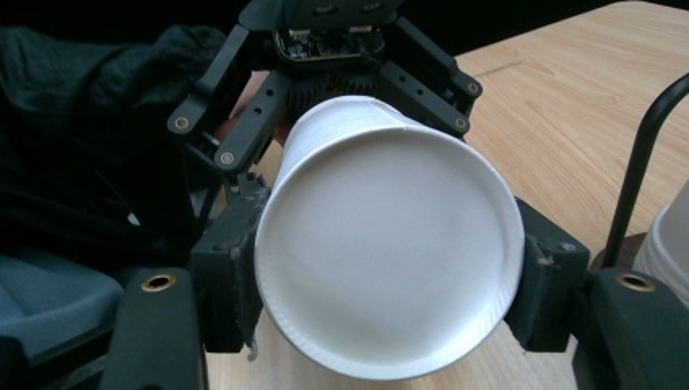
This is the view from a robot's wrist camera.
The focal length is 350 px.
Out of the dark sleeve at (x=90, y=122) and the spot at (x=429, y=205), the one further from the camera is the dark sleeve at (x=90, y=122).
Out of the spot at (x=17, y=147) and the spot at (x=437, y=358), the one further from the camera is the spot at (x=17, y=147).
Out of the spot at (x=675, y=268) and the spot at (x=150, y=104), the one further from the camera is the spot at (x=150, y=104).
